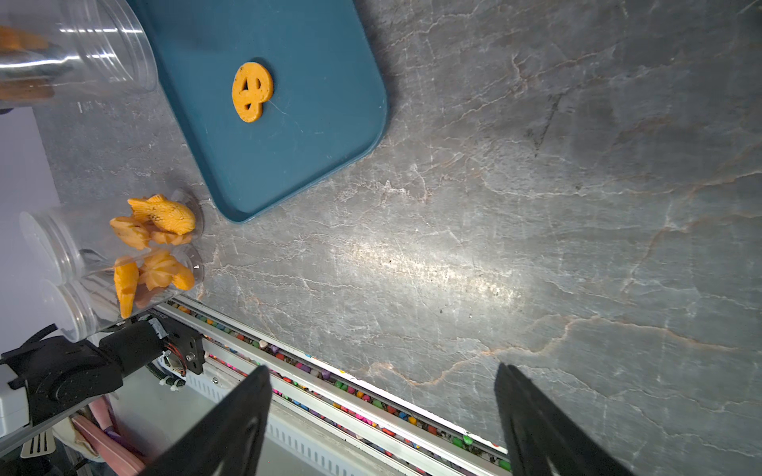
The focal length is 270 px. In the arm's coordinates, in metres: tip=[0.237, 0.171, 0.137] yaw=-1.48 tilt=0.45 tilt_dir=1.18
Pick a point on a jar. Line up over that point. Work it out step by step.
Jar: pixel (80, 303)
Spot straight below the gripper: (449, 259)
Error right in the picture ~ -0.320 m
Error up in the picture ~ -0.055 m
Picture right, in the arm's axes = (cos(yaw), sin(yaw)) = (cos(-1.48), sin(-1.48)) = (0.091, -0.996)
Picture up, in the arm's axes = (-sin(yaw), cos(yaw)) = (0.996, 0.091)
Move = error right * picture right + error up * picture up = -0.320 * (0.091, -0.996) + (-0.055) * (0.996, 0.091) = (-0.084, 0.314) m
Target = tip + move = (0.237, 0.171) + (-0.084, 0.314) = (0.153, 0.485) m
Distance to move = sqrt((-0.084)**2 + 0.314**2) = 0.325 m
Lined up already (within 0.02 m)? 0.325 >= 0.02, so no
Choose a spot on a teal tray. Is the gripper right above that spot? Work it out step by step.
Teal tray: pixel (321, 124)
Spot straight below the gripper: (449, 259)
Error right in the picture ~ -0.112 m
Error up in the picture ~ 0.096 m
Picture right, in the arm's axes = (cos(yaw), sin(yaw)) = (cos(-1.48), sin(-1.48)) = (0.091, -0.996)
Picture up, in the arm's axes = (-sin(yaw), cos(yaw)) = (0.996, 0.091)
Move = error right * picture right + error up * picture up = -0.112 * (0.091, -0.996) + 0.096 * (0.996, 0.091) = (0.085, 0.120) m
Target = tip + move = (0.237, 0.171) + (0.085, 0.120) = (0.322, 0.291) m
Distance to move = sqrt(0.085**2 + 0.120**2) = 0.147 m
Lined up (within 0.02 m)? 0.147 >= 0.02, so no
